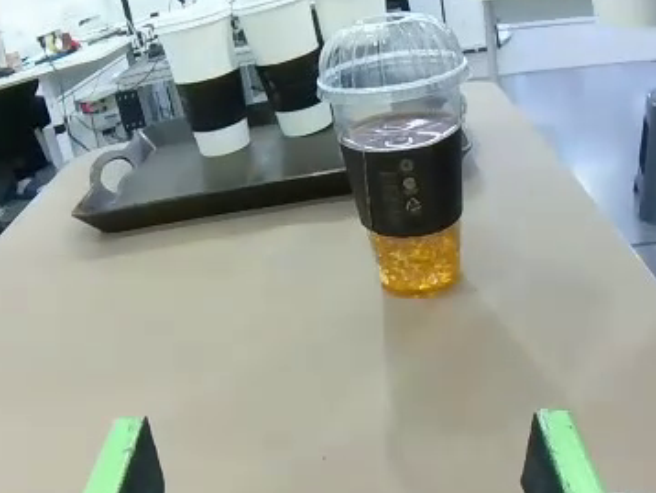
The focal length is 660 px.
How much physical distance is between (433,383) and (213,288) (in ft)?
0.674

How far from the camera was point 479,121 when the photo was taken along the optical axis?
28.09 inches

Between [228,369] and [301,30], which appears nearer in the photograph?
[228,369]

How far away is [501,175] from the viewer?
57.8 cm

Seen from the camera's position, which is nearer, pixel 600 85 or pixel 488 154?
pixel 488 154

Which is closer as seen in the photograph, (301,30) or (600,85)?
(301,30)

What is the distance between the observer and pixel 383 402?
35.0cm

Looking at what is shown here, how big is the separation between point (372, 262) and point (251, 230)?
0.136 m

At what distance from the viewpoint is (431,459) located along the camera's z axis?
0.305 metres

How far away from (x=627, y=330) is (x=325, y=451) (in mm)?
188

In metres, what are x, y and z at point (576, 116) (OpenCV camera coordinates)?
(1.279, -0.674, 3.227)

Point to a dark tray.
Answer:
[158,195]

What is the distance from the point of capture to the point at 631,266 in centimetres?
41.5

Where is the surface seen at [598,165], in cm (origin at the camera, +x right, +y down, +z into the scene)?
(114.0, -34.1, 263.7)

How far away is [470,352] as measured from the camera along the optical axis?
0.371m

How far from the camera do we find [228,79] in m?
0.698

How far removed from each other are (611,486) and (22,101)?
3.258 meters

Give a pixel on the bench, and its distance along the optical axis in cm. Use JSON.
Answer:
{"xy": [224, 372], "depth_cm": 39.8}

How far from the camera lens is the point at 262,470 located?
0.319 m
